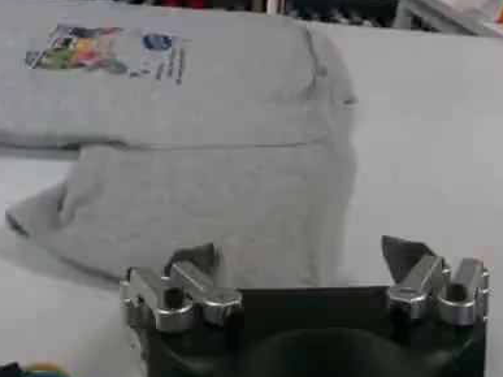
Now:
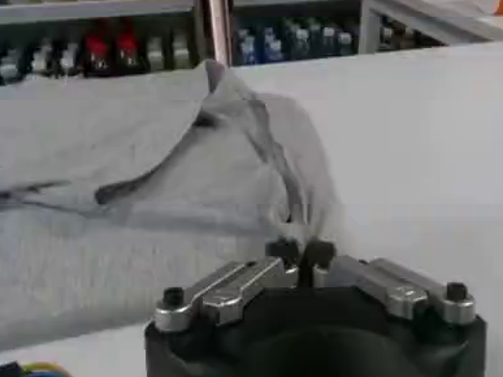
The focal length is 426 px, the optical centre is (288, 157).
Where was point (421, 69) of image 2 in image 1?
[420, 42]
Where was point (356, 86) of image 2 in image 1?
[370, 42]
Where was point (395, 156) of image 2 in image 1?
[382, 78]
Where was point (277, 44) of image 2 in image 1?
hidden
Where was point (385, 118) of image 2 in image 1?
[383, 60]
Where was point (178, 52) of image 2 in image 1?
hidden
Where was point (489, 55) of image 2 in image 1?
[475, 44]
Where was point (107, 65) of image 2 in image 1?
hidden
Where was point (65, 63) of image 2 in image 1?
hidden
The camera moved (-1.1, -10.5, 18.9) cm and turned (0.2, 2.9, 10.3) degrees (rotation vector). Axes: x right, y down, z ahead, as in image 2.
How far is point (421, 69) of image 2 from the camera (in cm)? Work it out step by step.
Same point in image 1: (420, 42)
Lens distortion: small
With the camera's turn undone = (420, 42) rotated by (-0.2, -2.9, -10.3) degrees = (375, 26)
Shift in x = 375 − 421 = -46 px
Pixels from centre = 375 − 288 = 87 px
Depth = (focal length × move right − pixels from centre × move ahead) / shift = (426 × (-1.1) − 87 × 18.9) / (-46) = (-468.6 − 1644.3) / (-46) = -2112.9 / (-46) = 45.9 cm
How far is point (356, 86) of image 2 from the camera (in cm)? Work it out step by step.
Same point in image 1: (370, 42)
Lens distortion: small
With the camera's turn undone = (370, 42) rotated by (-0.2, -2.9, -10.3) degrees = (326, 34)
Shift in y = 34 − 86 = -52 px
Pixels from centre = 34 − 157 = -123 px
Depth = (focal length × move down − pixels from centre × move ahead) / shift = (426 × (-10.5) − (-123) × 18.9) / (-52) = (-4473 − (-2324.7)) / (-52) = -2148.3 / (-52) = 41.3 cm
